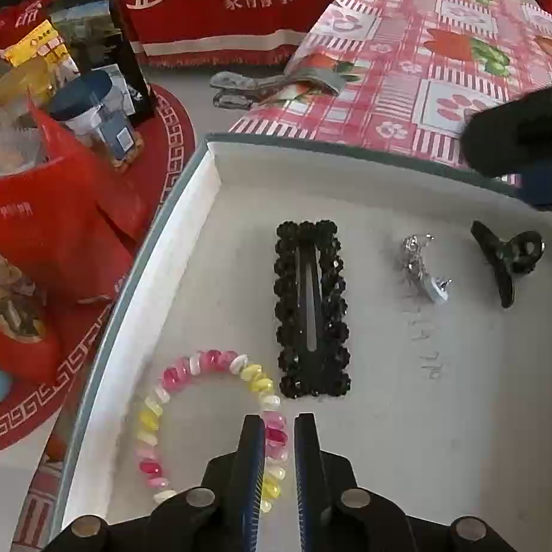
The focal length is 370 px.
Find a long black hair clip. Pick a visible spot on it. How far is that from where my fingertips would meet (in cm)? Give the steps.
Where the fingertips would meet: pixel (281, 427), depth ≈ 13.1 cm
Long black hair clip: pixel (309, 284), depth ≈ 15.3 cm
Forward = object depth - fingertip depth = 15.3 - 13.1 = 2.2 cm
Right of the fingertips ≈ 1.2 cm
Down from the fingertips ≈ -5.4 cm
Straight-line distance = √(forward² + right² + down²) = √(2.2² + 1.2² + (-5.4)²) = 6.0 cm
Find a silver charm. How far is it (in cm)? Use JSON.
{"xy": [413, 259], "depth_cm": 15.8}
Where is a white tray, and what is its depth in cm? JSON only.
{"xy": [513, 436], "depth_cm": 13.0}
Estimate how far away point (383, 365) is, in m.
0.145
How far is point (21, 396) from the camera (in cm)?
36.7
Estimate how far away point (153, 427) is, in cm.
14.1
